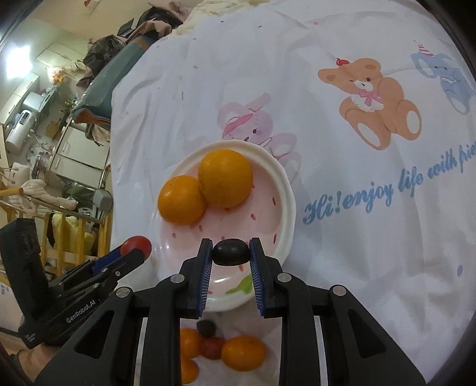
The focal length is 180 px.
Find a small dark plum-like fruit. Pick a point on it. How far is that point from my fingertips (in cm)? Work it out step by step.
Where the fingertips would meet: at (232, 248), depth ≈ 12.9 cm
Small dark plum-like fruit: at (231, 251), depth ≈ 11.2 cm
Ahead = object depth − fingertip depth = 11.2 − 12.9 = -1.7 cm
Right of the fingertips ≈ -0.1 cm
Down from the fingertips ≈ -0.2 cm
Total distance = √(ahead² + right² + down²) = √((-1.7)² + (-0.1)² + (-0.2)²) = 1.7 cm
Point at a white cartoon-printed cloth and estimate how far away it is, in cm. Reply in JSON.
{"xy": [372, 207], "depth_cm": 11.5}
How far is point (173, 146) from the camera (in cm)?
29.1
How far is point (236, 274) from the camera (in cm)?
18.1
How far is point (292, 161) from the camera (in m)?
0.17
